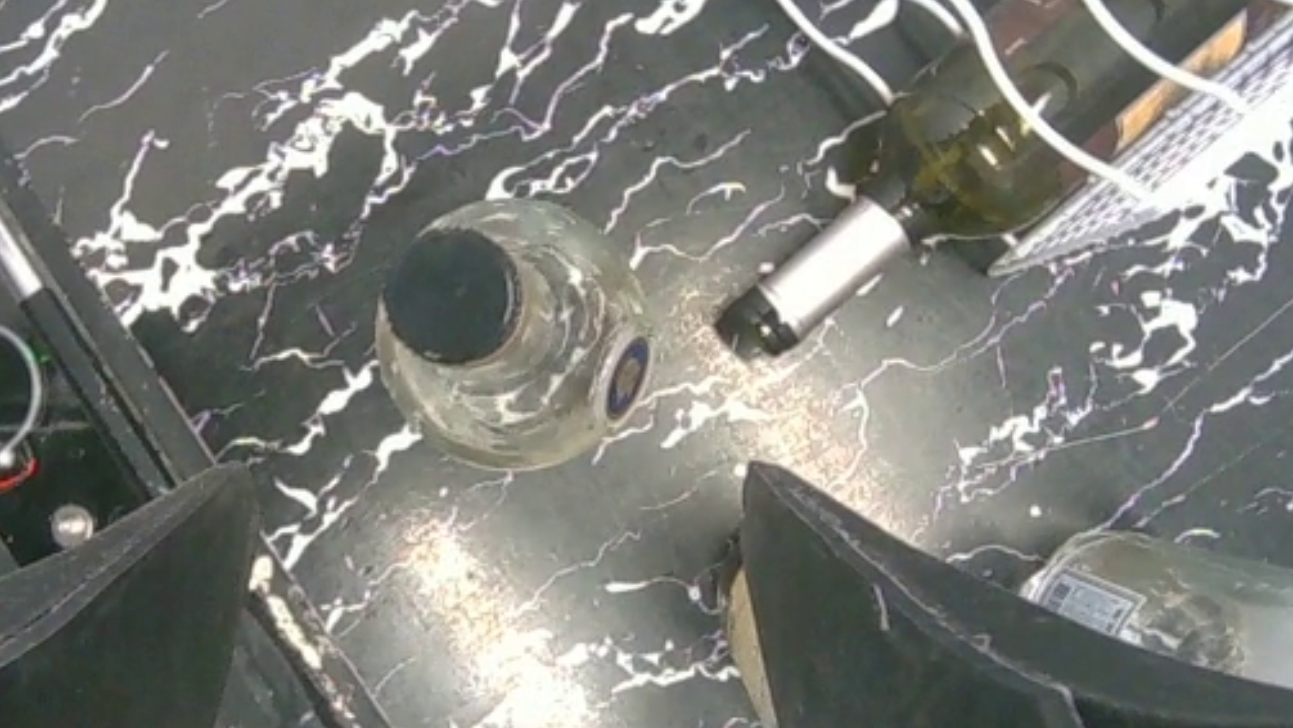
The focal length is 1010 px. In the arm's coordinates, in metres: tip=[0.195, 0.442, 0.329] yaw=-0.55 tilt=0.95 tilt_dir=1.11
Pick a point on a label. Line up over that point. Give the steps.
Label: pixel (625, 384)
Going straight down, the gripper lands at: (581, 458)
Gap right in the image ≈ 0.020 m
Gap up in the image ≈ 0.025 m
Image right, in the arm's axes = (cos(yaw), sin(yaw)) = (cos(-0.55), sin(-0.55)) = (0.853, -0.523)
Image up, in the arm's axes = (-sin(yaw), cos(yaw)) = (0.523, 0.853)
Move = gap right · image right + gap up · image up = 0.020 · (0.853, -0.523) + 0.025 · (0.523, 0.853) = (0.030, 0.011) m
Goal = tip + move = (0.195, 0.442) + (0.030, 0.011) = (0.225, 0.453) m
Length of the move = √(0.030² + 0.011²) = 0.032 m
Lined up already (within 0.02 m)? 0.032 ≥ 0.02, so no
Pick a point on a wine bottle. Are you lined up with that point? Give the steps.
Wine bottle: pixel (962, 168)
Going straight down, the gripper lands at: (581, 458)
Gap right in the image ≈ 0.148 m
Gap up in the image ≈ 0.111 m
Image right, in the arm's axes = (cos(yaw), sin(yaw)) = (cos(-0.55), sin(-0.55)) = (0.853, -0.523)
Image up, in the arm's axes = (-sin(yaw), cos(yaw)) = (0.523, 0.853)
Move = gap right · image right + gap up · image up = 0.148 · (0.853, -0.523) + 0.111 · (0.523, 0.853) = (0.184, 0.017) m
Goal = tip + move = (0.195, 0.442) + (0.184, 0.017) = (0.379, 0.459) m
Length of the move = √(0.184² + 0.017²) = 0.185 m
Lined up (within 0.02 m)? 0.185 ≥ 0.02, so no
